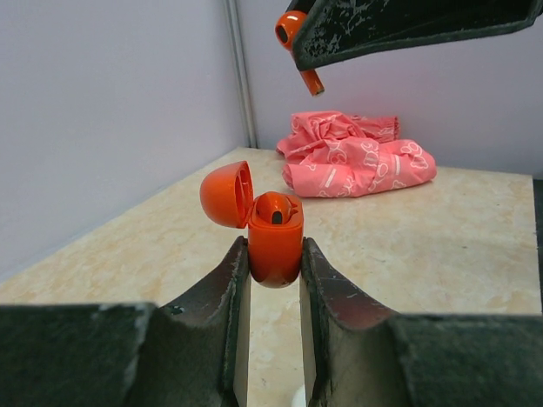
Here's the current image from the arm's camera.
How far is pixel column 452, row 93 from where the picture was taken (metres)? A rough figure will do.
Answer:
0.70
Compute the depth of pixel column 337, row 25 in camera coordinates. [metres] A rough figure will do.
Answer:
0.12
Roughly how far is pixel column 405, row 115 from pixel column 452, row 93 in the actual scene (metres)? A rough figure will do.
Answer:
0.10
